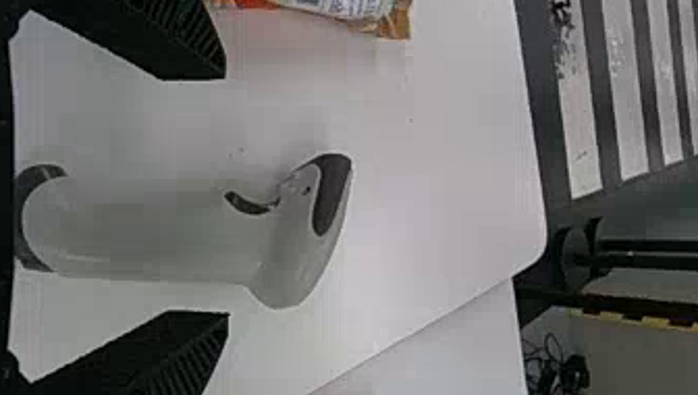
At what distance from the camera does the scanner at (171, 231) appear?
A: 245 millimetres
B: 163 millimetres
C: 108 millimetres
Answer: A: 245 millimetres
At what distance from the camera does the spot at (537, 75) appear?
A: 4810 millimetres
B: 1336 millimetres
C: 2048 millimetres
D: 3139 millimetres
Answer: C: 2048 millimetres
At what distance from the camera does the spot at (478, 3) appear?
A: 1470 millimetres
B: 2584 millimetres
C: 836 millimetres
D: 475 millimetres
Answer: D: 475 millimetres
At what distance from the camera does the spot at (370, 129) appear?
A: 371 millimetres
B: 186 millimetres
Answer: A: 371 millimetres
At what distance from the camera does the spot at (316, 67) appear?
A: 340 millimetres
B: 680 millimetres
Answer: A: 340 millimetres
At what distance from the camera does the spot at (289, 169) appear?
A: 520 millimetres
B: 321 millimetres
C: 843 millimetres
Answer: B: 321 millimetres
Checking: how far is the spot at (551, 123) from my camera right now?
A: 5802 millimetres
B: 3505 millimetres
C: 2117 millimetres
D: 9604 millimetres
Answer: C: 2117 millimetres
